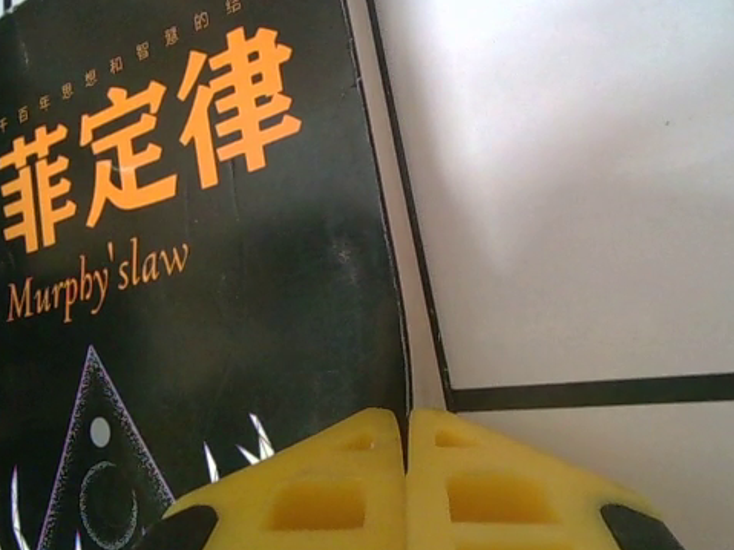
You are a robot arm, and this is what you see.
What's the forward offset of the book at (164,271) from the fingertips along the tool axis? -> About 3.2 centimetres.
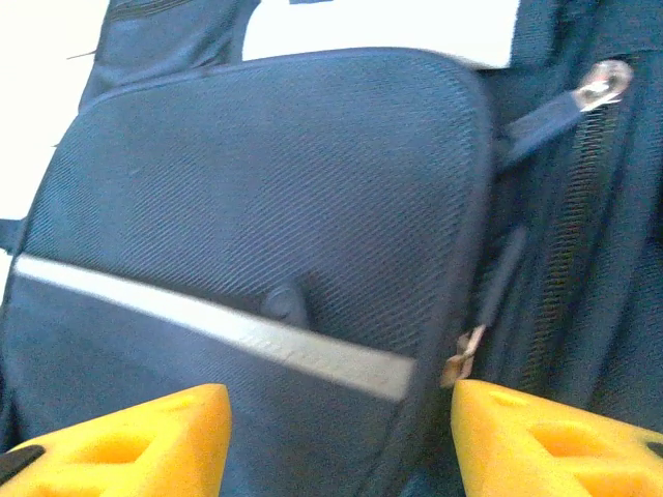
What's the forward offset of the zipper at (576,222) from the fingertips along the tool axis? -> About 2.5 centimetres.
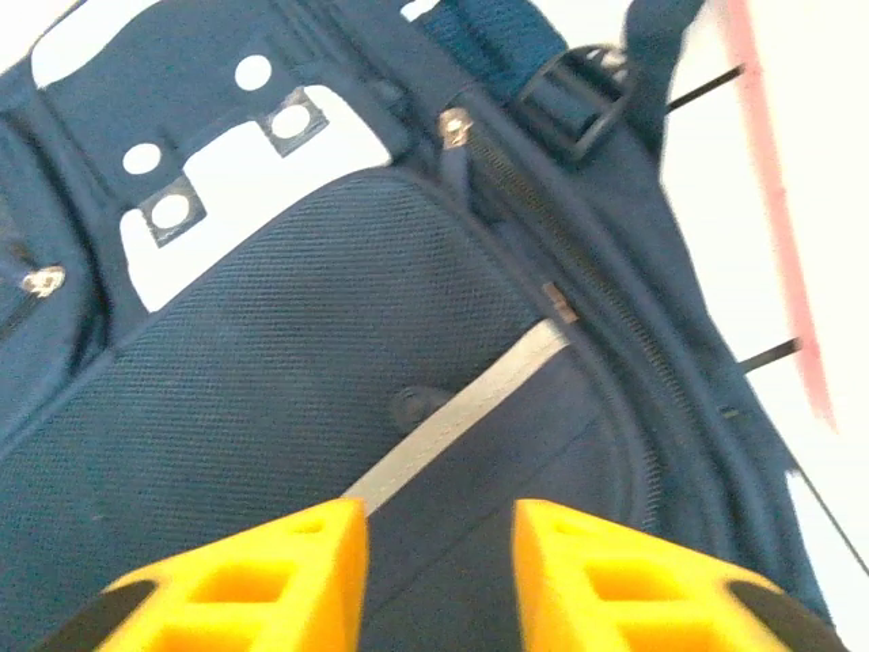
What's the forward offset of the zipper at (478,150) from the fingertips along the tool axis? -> About 12.1 centimetres.
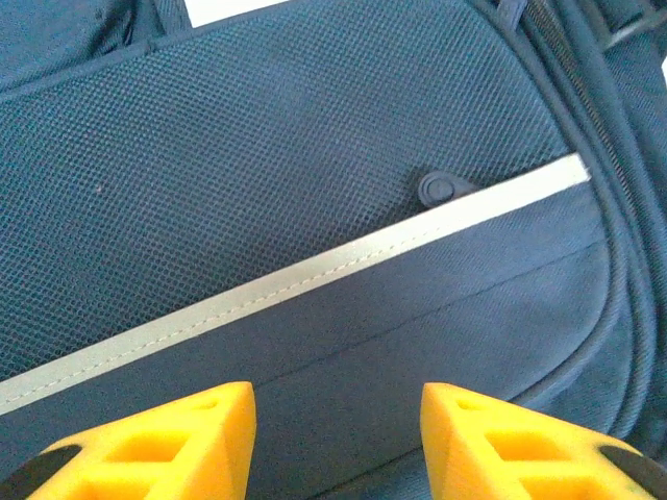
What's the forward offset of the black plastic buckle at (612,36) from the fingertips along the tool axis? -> About 11.0 centimetres.
